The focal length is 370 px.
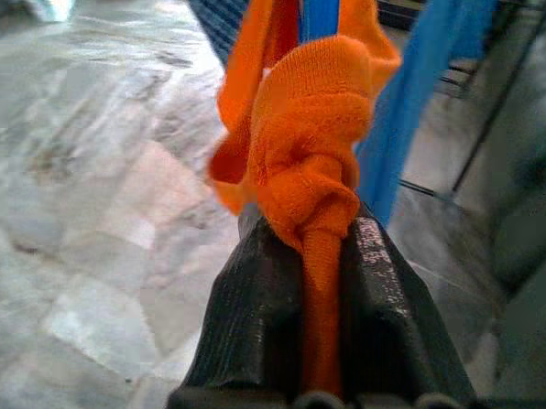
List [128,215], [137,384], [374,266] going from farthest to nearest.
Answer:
[128,215]
[137,384]
[374,266]

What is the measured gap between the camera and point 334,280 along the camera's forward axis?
0.06 meters

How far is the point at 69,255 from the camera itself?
0.91 metres

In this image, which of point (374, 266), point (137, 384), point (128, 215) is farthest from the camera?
point (128, 215)

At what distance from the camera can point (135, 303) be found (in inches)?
33.54

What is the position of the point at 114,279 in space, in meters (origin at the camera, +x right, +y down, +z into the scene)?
(-0.375, 0.178, 0.882)

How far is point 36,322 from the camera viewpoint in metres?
0.81

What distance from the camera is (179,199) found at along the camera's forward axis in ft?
3.46

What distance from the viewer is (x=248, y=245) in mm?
64

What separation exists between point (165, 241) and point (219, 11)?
609 mm

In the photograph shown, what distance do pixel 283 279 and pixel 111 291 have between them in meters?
0.91

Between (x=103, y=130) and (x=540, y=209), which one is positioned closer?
(x=540, y=209)

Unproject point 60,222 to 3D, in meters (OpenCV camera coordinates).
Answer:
(-0.554, 0.048, 0.963)

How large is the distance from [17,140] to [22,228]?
0.37 m

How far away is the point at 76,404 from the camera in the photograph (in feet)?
2.38

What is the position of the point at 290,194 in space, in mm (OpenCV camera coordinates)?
(3, -2, 64)

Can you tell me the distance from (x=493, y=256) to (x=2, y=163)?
1.41 meters

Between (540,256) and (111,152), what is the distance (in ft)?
3.82

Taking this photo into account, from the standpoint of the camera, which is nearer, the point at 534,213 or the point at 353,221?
the point at 353,221

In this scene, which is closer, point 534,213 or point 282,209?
point 282,209

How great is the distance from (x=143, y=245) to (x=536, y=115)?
992mm

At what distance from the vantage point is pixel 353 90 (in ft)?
0.23

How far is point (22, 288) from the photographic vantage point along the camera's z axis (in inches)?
33.64
